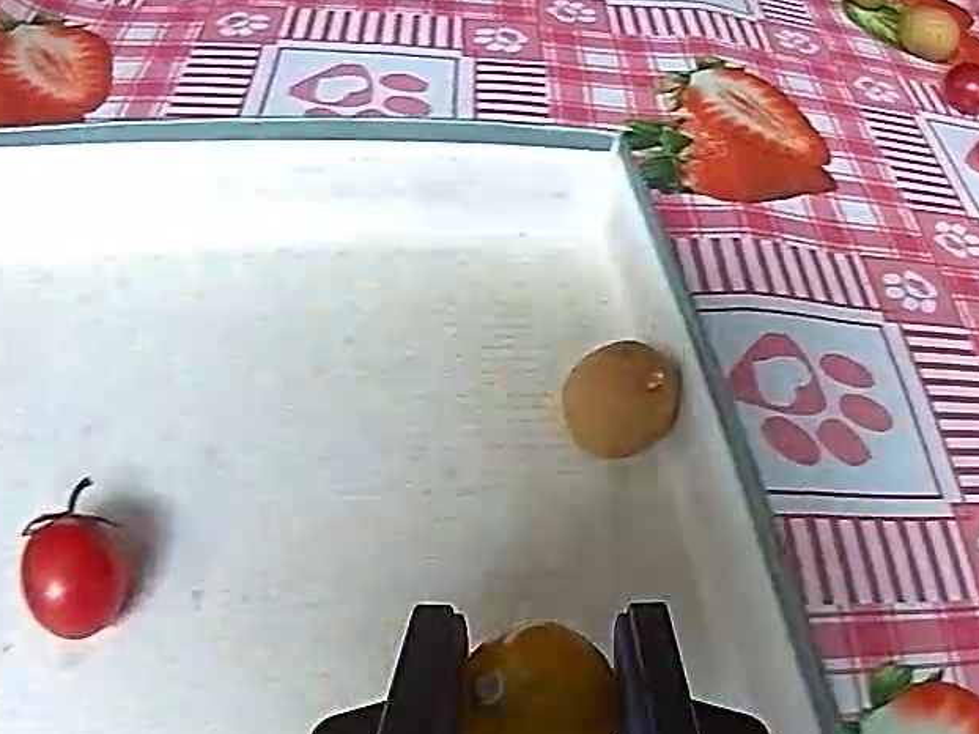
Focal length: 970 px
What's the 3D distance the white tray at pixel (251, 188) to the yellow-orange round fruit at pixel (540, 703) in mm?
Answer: About 179 mm
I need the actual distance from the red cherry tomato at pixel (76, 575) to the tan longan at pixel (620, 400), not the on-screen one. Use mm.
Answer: About 120 mm
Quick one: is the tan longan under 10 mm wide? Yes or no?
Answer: No
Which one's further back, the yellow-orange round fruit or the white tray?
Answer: The white tray
